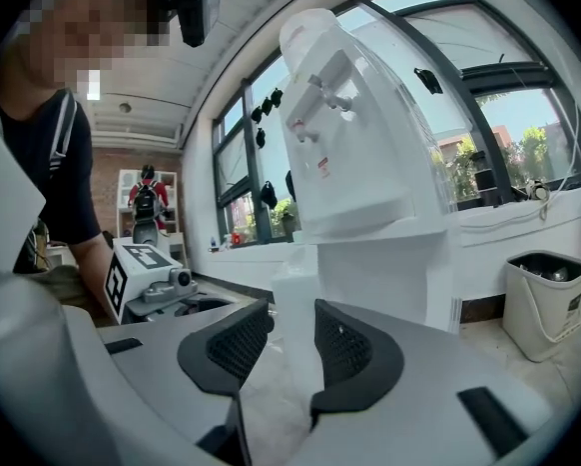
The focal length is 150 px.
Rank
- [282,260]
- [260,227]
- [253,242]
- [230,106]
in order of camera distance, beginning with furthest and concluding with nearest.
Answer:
[230,106], [253,242], [260,227], [282,260]

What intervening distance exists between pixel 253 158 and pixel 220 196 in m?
0.867

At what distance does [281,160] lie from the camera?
4.071 ft

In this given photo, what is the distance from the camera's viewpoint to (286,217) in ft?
3.398

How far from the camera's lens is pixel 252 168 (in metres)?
1.383

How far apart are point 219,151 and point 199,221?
107.4cm

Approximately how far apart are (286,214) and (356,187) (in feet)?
2.638

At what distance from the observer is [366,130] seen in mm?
207

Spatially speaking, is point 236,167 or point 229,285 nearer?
point 229,285

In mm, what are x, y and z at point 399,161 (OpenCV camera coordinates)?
(136, -88, 153)

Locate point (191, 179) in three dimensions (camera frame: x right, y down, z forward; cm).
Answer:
(-154.1, -82.0, 202.4)

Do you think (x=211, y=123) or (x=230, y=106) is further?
(x=211, y=123)

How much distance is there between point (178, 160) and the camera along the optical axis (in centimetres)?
252.2

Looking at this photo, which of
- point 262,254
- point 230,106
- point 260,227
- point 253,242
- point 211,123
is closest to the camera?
point 262,254

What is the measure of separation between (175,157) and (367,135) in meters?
3.654

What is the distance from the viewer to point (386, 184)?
0.196 metres

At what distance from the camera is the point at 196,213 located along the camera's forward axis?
6.211 feet

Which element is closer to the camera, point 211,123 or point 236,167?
point 236,167

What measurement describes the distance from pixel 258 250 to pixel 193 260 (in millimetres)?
1920

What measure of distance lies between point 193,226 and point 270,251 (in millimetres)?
1756

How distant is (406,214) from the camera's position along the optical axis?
0.157 metres

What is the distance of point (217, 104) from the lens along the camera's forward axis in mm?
1745

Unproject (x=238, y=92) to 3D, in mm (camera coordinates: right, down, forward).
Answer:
(-753, -1996, 1616)
